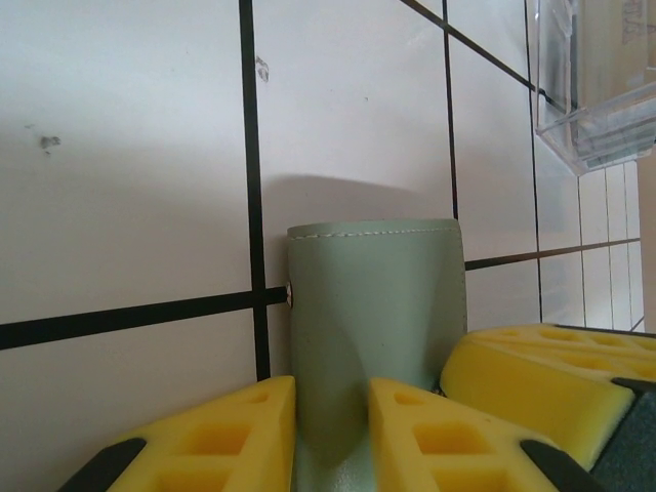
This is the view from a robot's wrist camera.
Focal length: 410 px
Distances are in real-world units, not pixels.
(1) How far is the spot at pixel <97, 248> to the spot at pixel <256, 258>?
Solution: about 3.5 centimetres
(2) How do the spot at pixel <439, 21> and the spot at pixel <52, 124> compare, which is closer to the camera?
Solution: the spot at pixel <52, 124>
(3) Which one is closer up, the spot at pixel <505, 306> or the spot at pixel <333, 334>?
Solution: the spot at pixel <333, 334>
